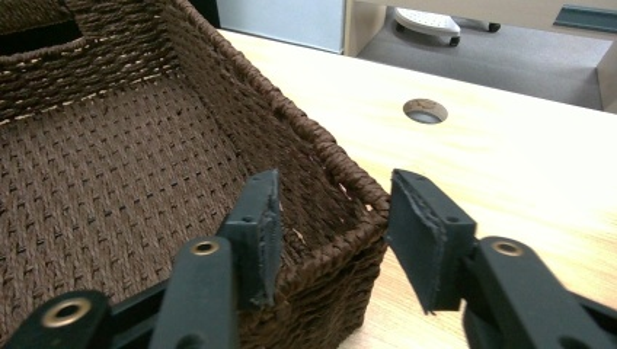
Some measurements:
Along the camera's viewing axis, the spot at pixel (237, 60) is 22 centimetres out.
Along the camera's viewing axis, the spot at pixel (186, 162) is 29 centimetres out.
Along the camera's viewing axis, the spot at pixel (262, 108) is 21 centimetres out.
Along the camera's viewing axis, the spot at pixel (608, 102) is 128 centimetres out.
Along the camera's viewing axis, the spot at pixel (109, 95) is 34 centimetres out.
Along the camera's viewing axis, the spot at pixel (523, 115) is 35 centimetres out.
Relative to the camera, the spot at pixel (198, 130) sits at a depth of 31 centimetres.
A string stretched from the spot at pixel (198, 130) to the spot at pixel (186, 162) would measure 4 centimetres.
